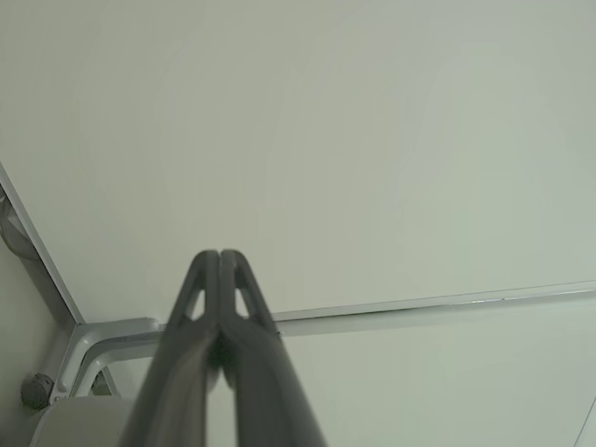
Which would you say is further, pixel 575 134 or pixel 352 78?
pixel 575 134

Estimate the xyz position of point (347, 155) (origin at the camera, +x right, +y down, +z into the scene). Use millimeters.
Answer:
(80, -110, 713)

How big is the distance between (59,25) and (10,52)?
3.46 inches

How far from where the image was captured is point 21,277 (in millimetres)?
774

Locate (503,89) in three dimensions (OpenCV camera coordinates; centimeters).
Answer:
(30.3, -19.9, 68.5)

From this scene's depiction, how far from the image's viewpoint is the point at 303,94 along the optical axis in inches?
25.65

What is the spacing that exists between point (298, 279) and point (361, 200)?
0.199 metres

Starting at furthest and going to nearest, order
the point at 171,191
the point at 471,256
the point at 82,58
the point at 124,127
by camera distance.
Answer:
the point at 471,256, the point at 171,191, the point at 124,127, the point at 82,58

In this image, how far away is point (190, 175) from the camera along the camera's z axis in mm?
701

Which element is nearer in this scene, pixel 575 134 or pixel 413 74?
pixel 413 74

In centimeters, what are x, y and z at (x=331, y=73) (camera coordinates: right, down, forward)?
(4.8, -21.8, 64.0)

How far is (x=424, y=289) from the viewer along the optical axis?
88.1 cm

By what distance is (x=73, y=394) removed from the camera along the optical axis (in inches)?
31.67

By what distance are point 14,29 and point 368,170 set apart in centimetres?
57.8

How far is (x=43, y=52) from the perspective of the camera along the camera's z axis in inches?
22.57

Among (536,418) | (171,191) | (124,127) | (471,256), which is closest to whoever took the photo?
(124,127)

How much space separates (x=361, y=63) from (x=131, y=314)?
2.124 ft

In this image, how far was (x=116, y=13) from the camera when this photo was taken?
0.560 m

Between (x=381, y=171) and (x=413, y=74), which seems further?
(x=381, y=171)

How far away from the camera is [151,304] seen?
2.771 feet

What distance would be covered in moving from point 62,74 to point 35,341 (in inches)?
20.88

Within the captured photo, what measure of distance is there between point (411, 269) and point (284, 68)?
450 mm

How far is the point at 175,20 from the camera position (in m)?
0.575
